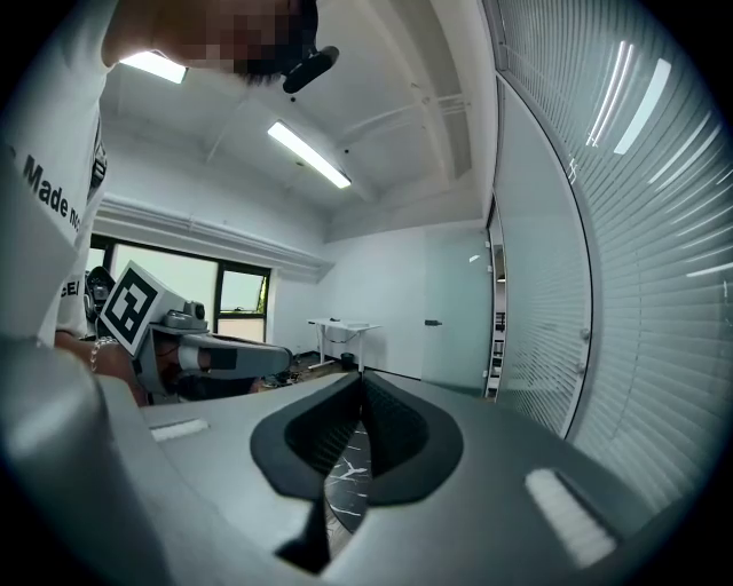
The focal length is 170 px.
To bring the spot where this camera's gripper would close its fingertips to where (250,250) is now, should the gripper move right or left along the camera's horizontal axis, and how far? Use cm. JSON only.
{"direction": "left", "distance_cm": 186.7}

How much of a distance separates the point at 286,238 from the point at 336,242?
3.390 ft

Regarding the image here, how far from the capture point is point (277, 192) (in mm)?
2745

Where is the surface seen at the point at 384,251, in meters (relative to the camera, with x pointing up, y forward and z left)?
(0.621, 2.926, -0.363)

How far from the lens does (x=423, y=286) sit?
248.2cm

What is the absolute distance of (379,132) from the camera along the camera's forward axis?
5.225 feet

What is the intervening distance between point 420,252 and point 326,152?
1.988 meters

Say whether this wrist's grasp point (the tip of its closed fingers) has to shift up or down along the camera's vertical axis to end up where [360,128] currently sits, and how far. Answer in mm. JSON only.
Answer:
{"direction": "up", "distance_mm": 1970}

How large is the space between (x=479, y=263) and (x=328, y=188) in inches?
112.64

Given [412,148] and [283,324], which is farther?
[283,324]

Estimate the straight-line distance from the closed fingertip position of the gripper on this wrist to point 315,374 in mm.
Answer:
3032

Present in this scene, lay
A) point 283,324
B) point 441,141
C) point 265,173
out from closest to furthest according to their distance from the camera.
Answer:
point 441,141 < point 265,173 < point 283,324

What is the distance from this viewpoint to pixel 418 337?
245.0cm

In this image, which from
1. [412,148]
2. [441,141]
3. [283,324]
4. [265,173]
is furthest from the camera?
[283,324]

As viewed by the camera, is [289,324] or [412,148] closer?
[412,148]

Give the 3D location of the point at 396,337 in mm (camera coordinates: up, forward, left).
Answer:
(-793, 2645, -532)

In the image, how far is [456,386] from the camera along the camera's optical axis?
6.653ft

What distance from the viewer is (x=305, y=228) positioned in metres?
3.343

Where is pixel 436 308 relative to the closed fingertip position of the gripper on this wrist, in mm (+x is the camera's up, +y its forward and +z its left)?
(-243, 2164, -1028)

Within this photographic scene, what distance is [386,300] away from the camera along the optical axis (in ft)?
9.198

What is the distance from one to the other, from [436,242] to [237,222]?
3.044 meters

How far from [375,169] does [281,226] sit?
76.12 inches

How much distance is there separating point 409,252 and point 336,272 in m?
1.565

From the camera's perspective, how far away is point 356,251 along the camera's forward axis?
10.716 feet

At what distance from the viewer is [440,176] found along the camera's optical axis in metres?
2.531

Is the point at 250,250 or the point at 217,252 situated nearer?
the point at 217,252

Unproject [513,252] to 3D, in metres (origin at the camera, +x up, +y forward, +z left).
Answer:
(0.247, 0.987, -1.069)
